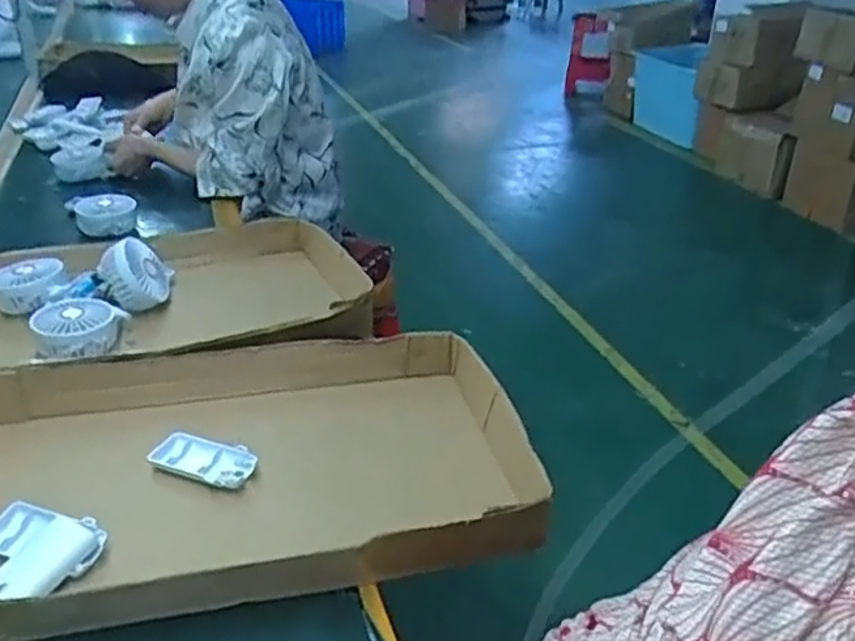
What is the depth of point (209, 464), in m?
0.681
